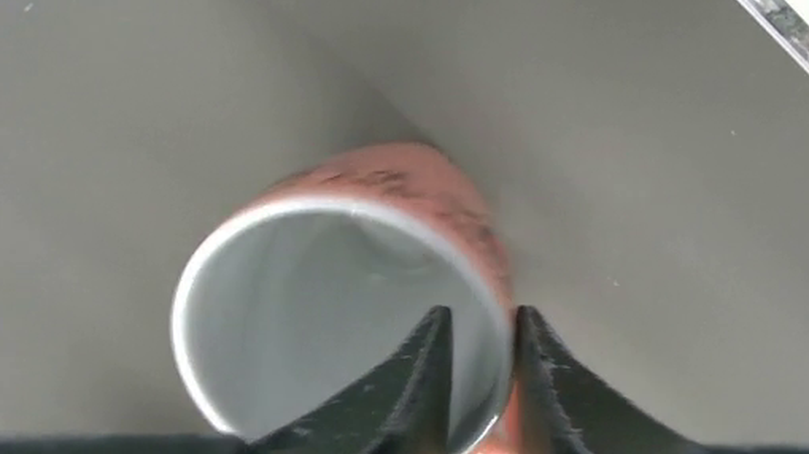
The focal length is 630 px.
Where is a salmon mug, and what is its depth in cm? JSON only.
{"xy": [310, 284], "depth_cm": 17.8}
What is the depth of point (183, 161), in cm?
20.9
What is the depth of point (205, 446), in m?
0.034
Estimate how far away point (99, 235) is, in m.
0.218
